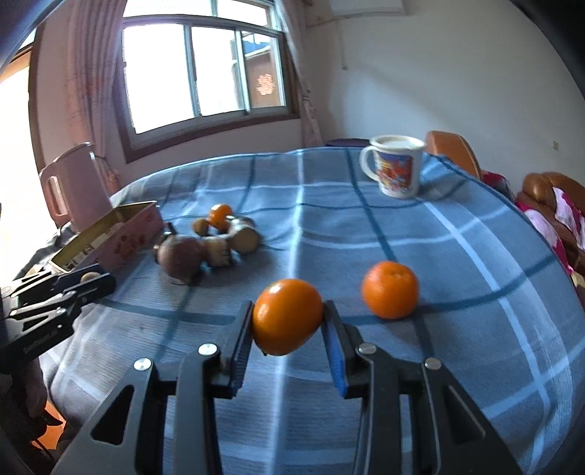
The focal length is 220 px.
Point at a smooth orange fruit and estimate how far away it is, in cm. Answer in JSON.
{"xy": [287, 314], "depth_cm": 9.6}
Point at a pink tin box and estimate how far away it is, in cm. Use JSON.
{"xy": [128, 228], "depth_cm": 27.4}
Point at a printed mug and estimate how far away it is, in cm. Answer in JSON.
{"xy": [397, 154], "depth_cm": 29.6}
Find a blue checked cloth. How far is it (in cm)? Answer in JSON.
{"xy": [299, 193], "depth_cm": 38.3}
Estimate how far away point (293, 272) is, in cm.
20.8
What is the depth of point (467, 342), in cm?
11.9
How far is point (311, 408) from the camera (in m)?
0.109
